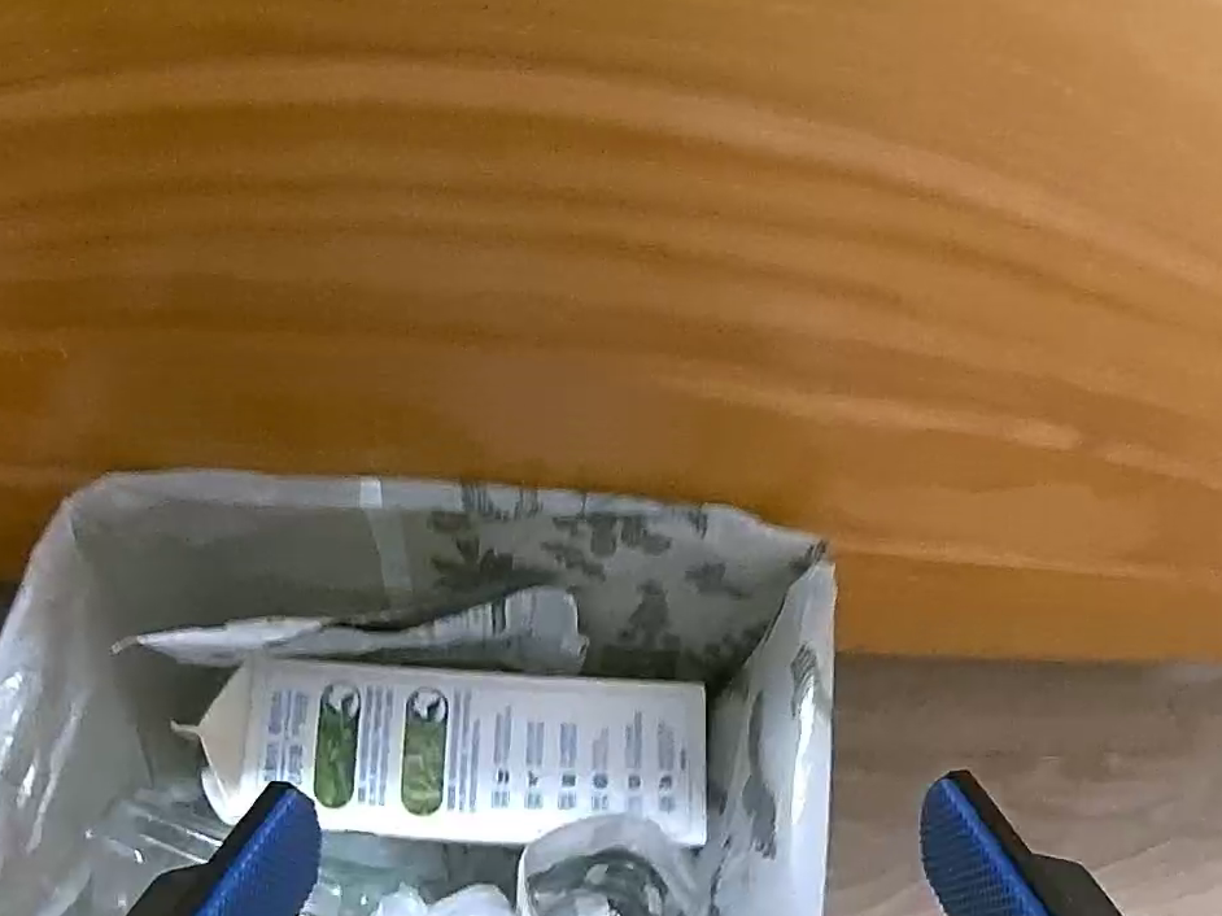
Operator: The white carton: how wide?
Robot: Roughly 6.7 centimeters
Operator: Range to the white carton?
Robot: Roughly 29.9 centimeters
